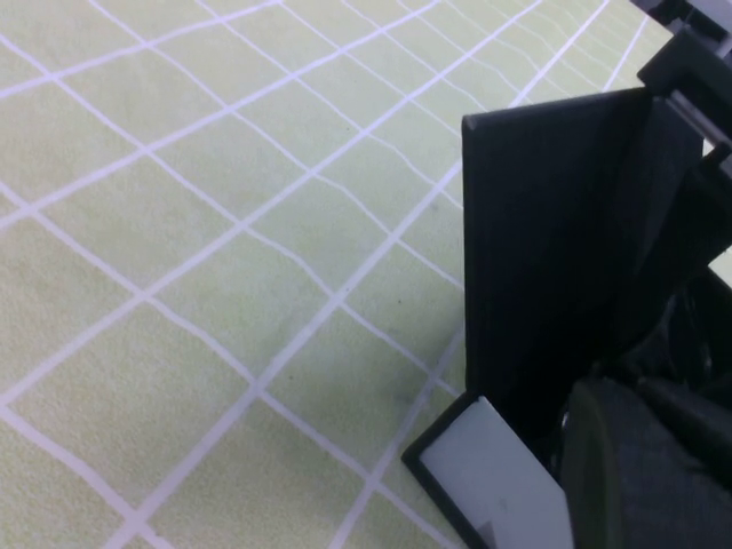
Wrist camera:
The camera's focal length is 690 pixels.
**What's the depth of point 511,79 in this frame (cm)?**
About 40.3 cm.

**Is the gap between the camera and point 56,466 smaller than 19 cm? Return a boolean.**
True

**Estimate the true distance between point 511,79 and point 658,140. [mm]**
About 218 mm.

